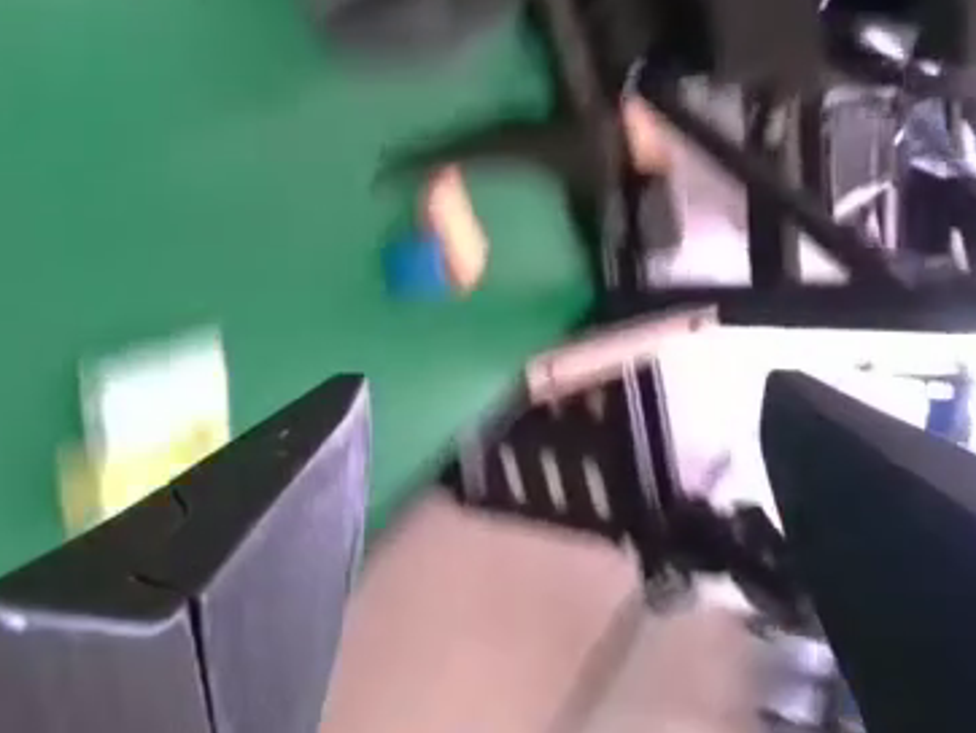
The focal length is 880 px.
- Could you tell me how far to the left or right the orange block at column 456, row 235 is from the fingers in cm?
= left by 2.5
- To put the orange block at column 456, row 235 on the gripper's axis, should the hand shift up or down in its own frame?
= down
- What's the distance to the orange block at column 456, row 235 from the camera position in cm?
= 55.1
